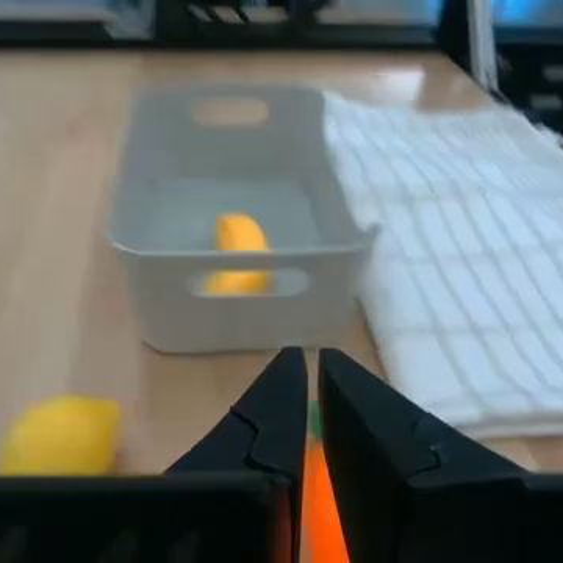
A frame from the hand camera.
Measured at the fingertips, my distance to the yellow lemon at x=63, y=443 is 14.1 centimeters.
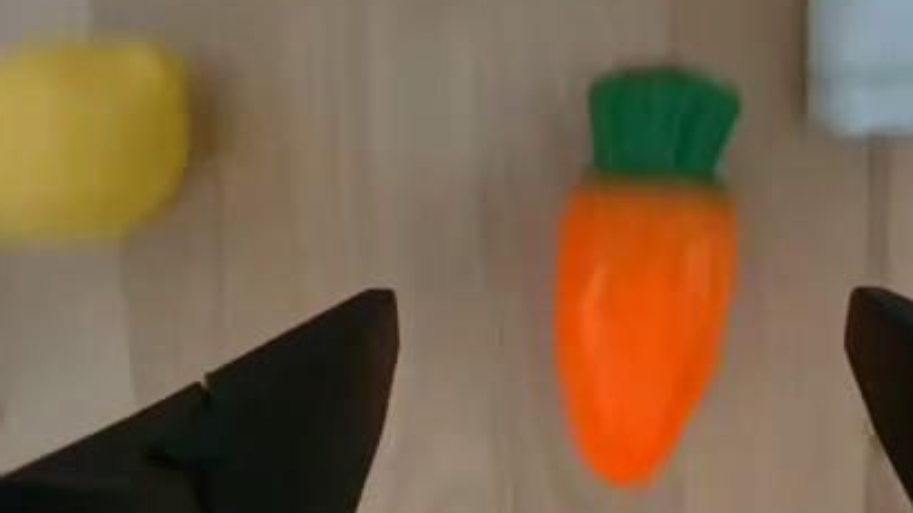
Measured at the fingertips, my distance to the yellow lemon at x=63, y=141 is 11.7 centimeters.
